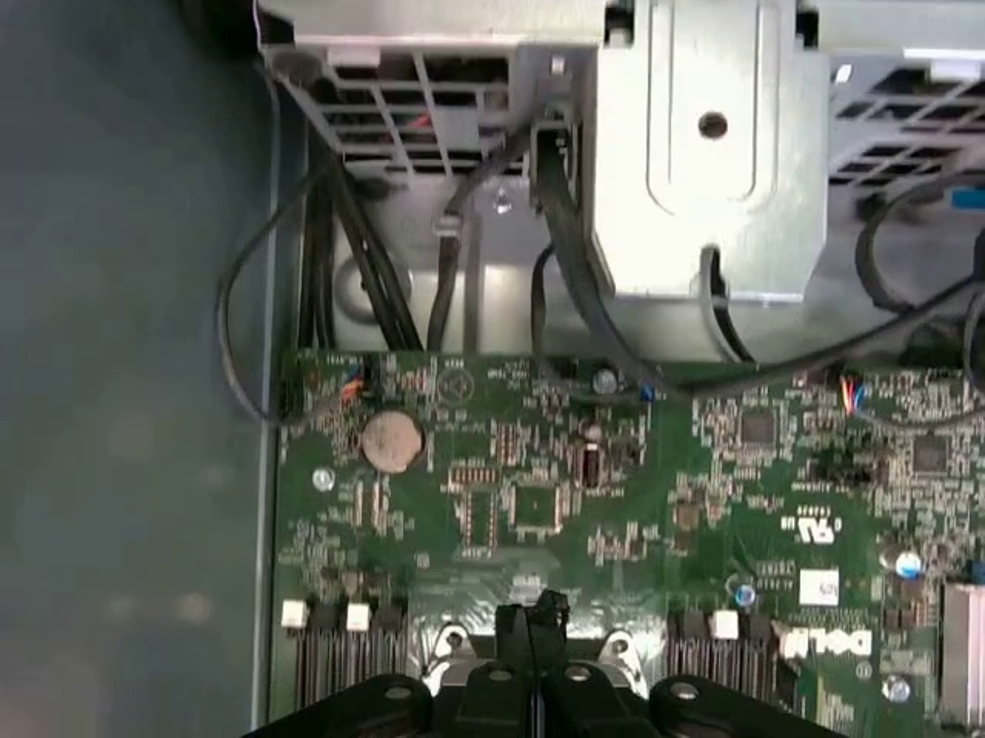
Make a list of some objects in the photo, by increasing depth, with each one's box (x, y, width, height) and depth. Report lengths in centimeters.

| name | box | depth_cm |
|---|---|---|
| black cable | [699, 246, 55, 117] | 12.7 |
| silver metal bracket | [583, 0, 247, 301] | 12.7 |
| black cable | [536, 141, 446, 259] | 13.9 |
| black cable | [426, 126, 105, 226] | 17.8 |
| black cable | [856, 174, 127, 140] | 19.2 |
| black memory slot | [316, 632, 15, 68] | 20.3 |
| silver metal bracket | [597, 630, 52, 70] | 20.3 |
| black memory slot | [306, 632, 16, 74] | 20.3 |
| green circuit board | [271, 352, 714, 384] | 20.5 |
| black cable | [325, 151, 97, 200] | 22.0 |
| black cable | [296, 184, 26, 163] | 22.0 |
| black cable | [311, 183, 26, 168] | 22.4 |

